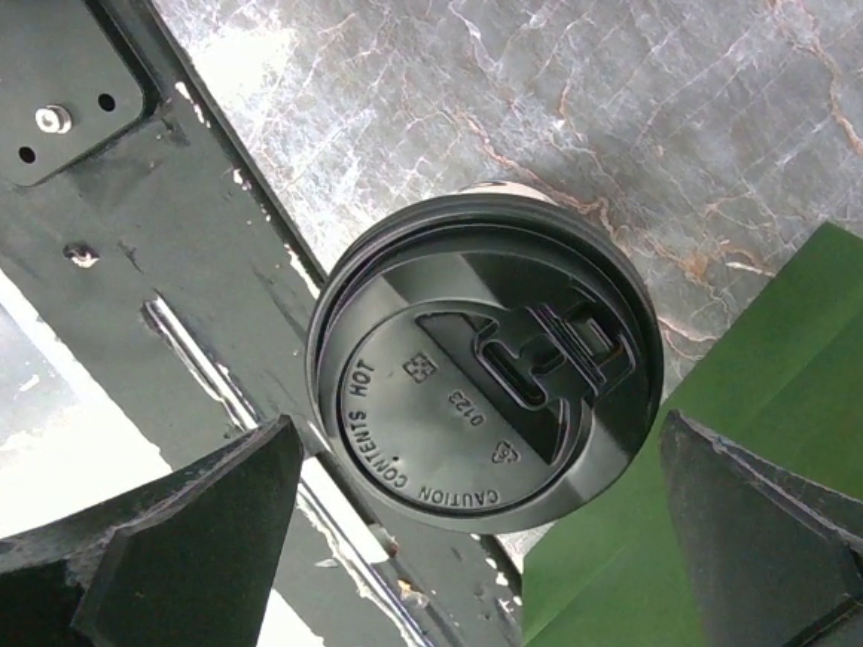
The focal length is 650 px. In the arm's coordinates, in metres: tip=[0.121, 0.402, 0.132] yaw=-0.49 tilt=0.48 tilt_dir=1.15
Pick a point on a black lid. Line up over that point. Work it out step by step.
Black lid: pixel (485, 350)
Going straight down, the gripper lands at: (478, 421)
Gap right in the image: about 0.001 m
Gap up in the image: about 0.019 m
Image right, in the arm's axes = (cos(yaw), sin(yaw)) = (cos(-0.49), sin(-0.49)) = (0.882, -0.471)
Image up, in the arm's axes = (-sin(yaw), cos(yaw)) = (0.471, 0.882)
Move = gap right * image right + gap up * image up = 0.001 * (0.882, -0.471) + 0.019 * (0.471, 0.882) = (0.010, 0.016) m
Target = tip + move = (0.121, 0.402) + (0.010, 0.016) = (0.131, 0.418) m
Length of the move = sqrt(0.010^2 + 0.016^2) = 0.019 m
Lined up already (within 0.02 m)? 0.019 < 0.02, so yes
